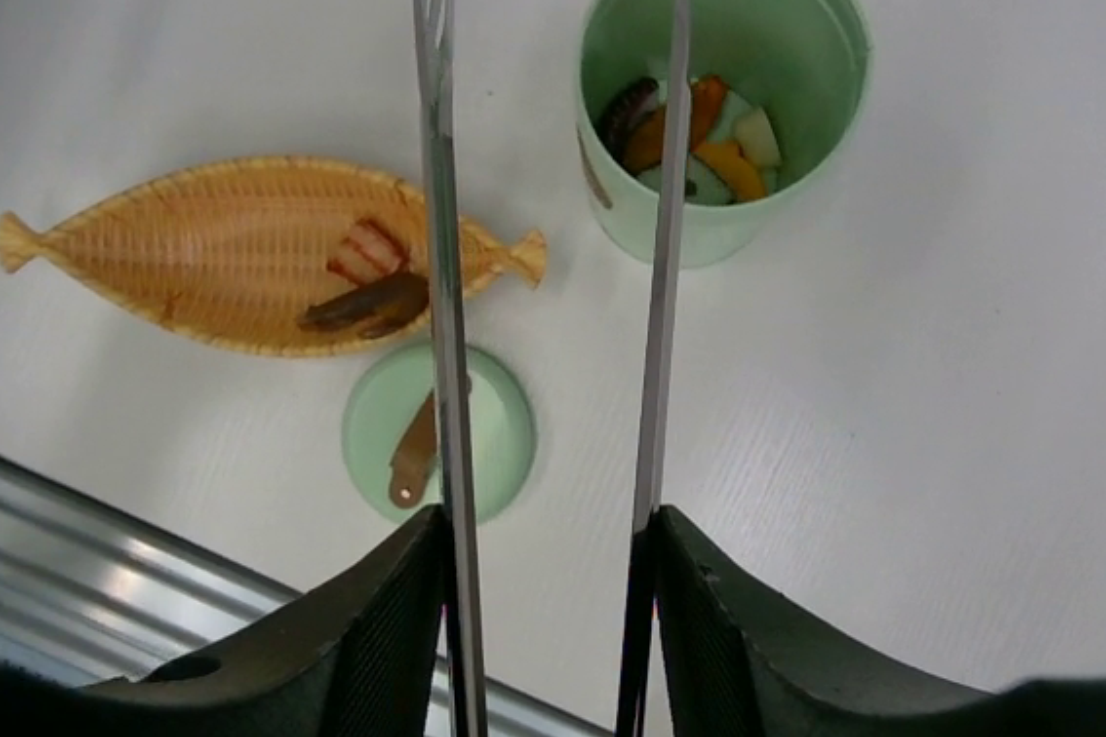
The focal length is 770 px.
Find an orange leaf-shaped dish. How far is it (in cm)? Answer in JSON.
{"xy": [211, 250], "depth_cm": 43.3}
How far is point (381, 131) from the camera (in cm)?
43.2
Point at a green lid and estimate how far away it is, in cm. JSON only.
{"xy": [385, 400], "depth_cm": 42.0}
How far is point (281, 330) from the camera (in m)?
0.422
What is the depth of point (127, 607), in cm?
45.7
